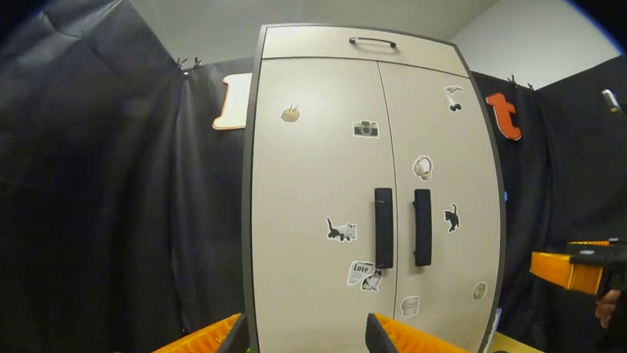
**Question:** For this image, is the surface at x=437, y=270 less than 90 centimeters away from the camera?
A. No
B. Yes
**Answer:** B

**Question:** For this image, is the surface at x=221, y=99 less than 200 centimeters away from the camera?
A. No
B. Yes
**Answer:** B

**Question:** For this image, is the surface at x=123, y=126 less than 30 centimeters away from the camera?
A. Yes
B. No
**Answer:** B

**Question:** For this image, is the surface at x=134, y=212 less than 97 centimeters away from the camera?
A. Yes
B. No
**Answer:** A

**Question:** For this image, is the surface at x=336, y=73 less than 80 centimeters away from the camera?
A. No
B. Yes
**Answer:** B

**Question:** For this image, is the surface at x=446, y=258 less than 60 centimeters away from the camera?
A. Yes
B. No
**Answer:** A

